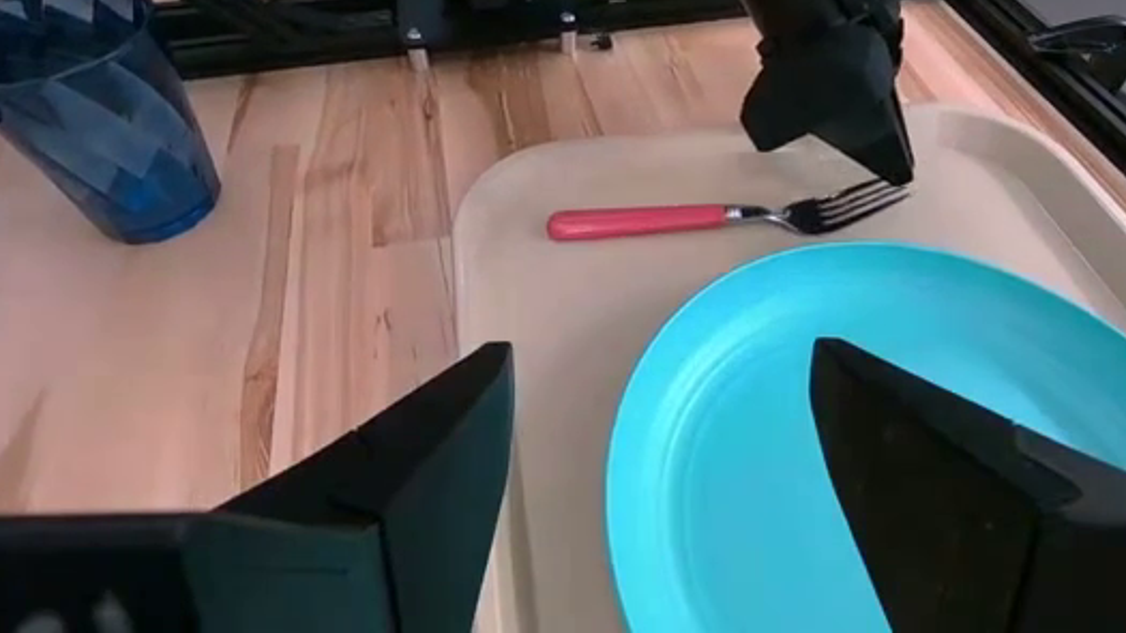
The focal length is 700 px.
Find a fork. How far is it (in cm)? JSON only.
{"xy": [813, 215], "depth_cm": 38.9}
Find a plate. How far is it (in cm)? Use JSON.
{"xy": [736, 561], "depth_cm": 26.6}
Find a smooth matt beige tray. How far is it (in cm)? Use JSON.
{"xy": [1004, 204], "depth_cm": 39.9}
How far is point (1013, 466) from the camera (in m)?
0.07
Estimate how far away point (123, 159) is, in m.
0.33
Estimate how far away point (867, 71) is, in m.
0.30
